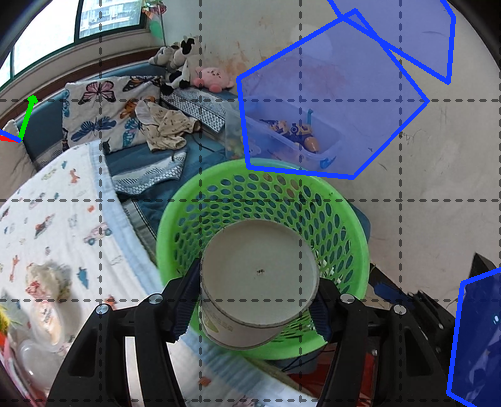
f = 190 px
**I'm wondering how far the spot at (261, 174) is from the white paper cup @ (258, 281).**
245 millimeters.

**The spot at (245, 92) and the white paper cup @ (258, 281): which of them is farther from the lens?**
The spot at (245, 92).

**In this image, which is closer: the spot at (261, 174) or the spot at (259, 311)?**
The spot at (259, 311).

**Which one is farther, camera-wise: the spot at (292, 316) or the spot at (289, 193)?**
The spot at (289, 193).

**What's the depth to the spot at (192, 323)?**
153 millimeters.

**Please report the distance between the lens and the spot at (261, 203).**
356 millimeters.

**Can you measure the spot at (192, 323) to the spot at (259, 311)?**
122 millimeters.

